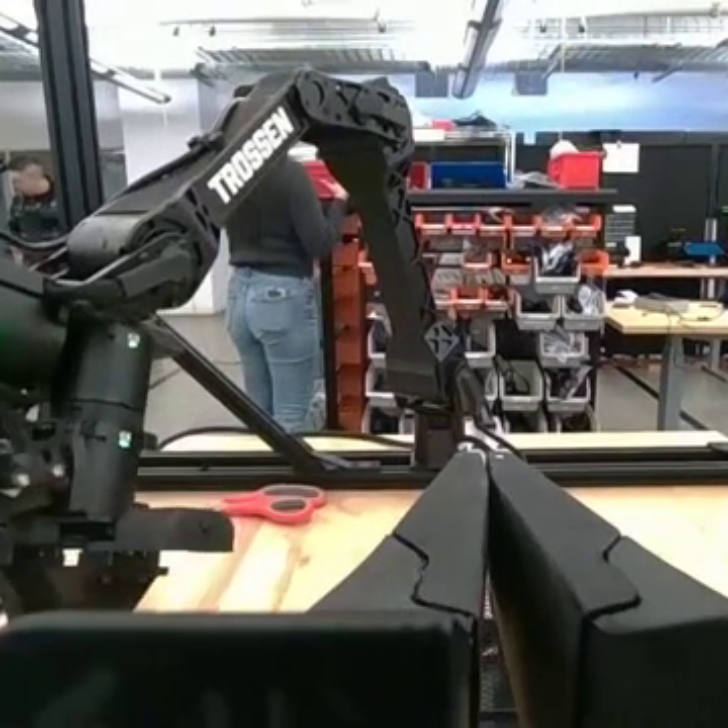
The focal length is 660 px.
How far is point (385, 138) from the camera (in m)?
0.557
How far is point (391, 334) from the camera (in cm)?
67.3
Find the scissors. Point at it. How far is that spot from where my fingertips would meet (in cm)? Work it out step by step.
Where the fingertips would meet: pixel (481, 477), depth ≈ 10.9 cm
Scissors: pixel (286, 504), depth ≈ 65.7 cm
Forward = object depth − fingertip depth = 65.7 − 10.9 = 54.8 cm
Right of the fingertips ≈ -14.3 cm
Down from the fingertips ≈ 12.0 cm
Distance = √(forward² + right² + down²) = √(54.8² + (-14.3)² + 12.0²) = 57.9 cm
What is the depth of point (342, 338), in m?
2.524
